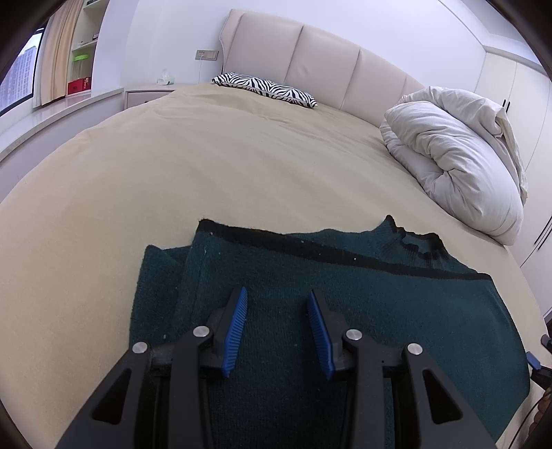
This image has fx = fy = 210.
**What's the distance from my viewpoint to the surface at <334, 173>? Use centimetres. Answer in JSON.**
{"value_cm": 29.1}

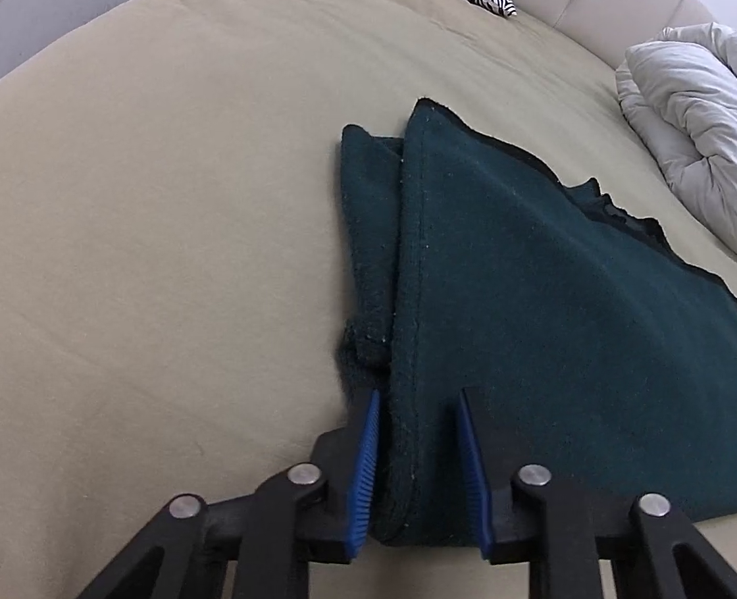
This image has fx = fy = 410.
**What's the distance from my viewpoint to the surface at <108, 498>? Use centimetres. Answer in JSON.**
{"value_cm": 8.7}

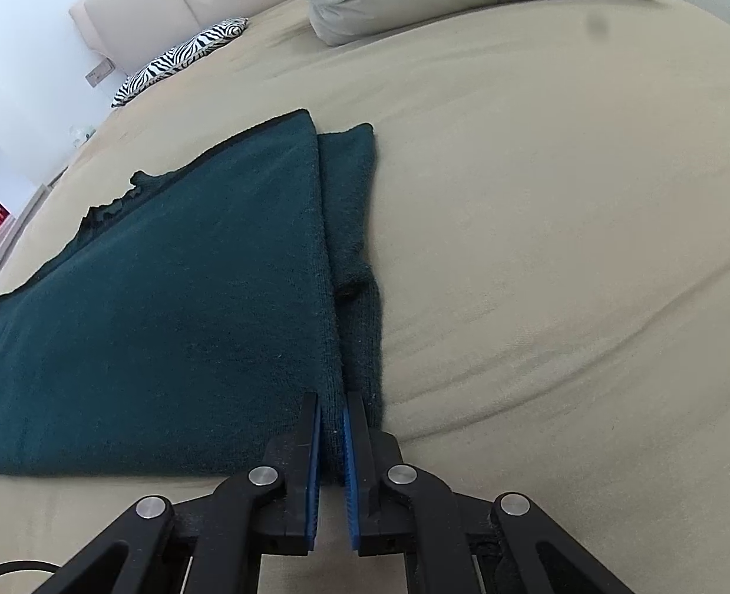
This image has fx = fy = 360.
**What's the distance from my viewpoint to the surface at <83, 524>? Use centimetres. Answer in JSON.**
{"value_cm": 12.5}

